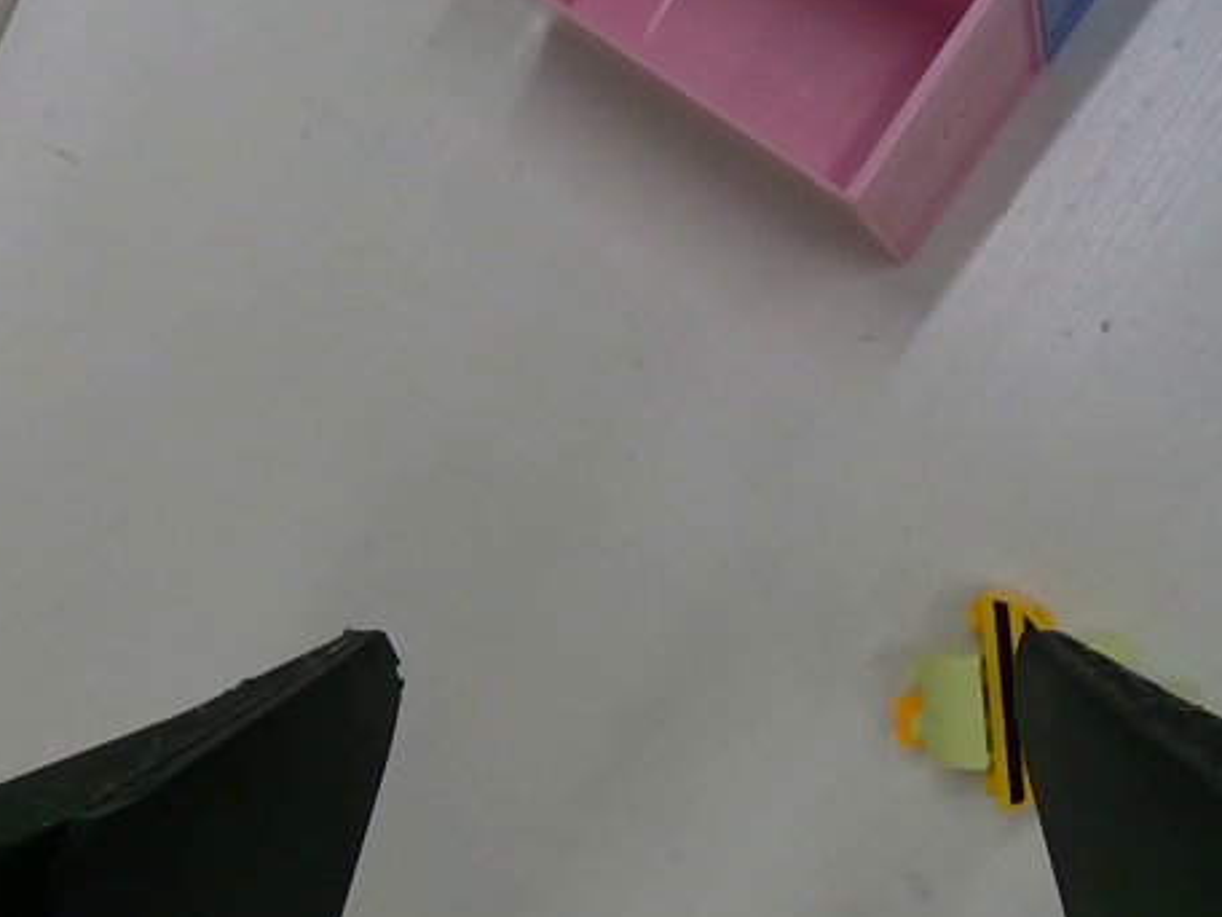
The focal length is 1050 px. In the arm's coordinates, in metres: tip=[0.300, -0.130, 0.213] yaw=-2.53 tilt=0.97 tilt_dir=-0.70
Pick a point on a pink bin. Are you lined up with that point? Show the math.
Pink bin: at (850, 22)
Going straight down, the gripper lands at: (942, 608)
Offset right in the picture ≈ -0.024 m
Offset up in the picture ≈ 0.190 m
Picture right, in the arm's axes = (cos(yaw), sin(yaw)) = (cos(-2.53), sin(-2.53)) = (-0.819, -0.574)
Picture up, in the arm's axes = (-sin(yaw), cos(yaw)) = (0.574, -0.819)
Move = offset right × picture right + offset up × picture up = -0.024 × (-0.819, -0.574) + 0.190 × (0.574, -0.819) = (0.129, -0.142) m
New position = tip + move = (0.300, -0.130) + (0.129, -0.142) = (0.429, -0.272) m
Length of the move = √(0.129² + (-0.142)²) = 0.192 m
Lined up (within 0.02 m)? 0.192 ≥ 0.02, so no
